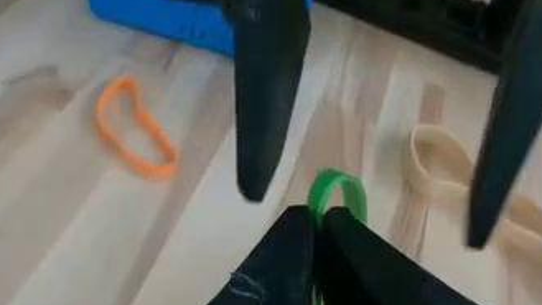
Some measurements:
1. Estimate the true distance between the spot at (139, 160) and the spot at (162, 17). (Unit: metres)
Straight line: 0.110 m.
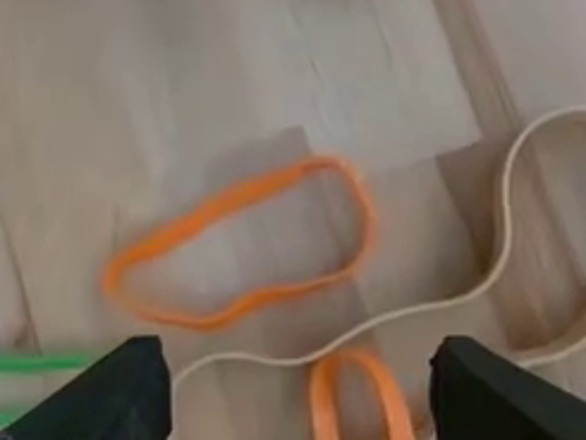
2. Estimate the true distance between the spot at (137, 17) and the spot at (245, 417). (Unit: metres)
Straight line: 0.115 m.
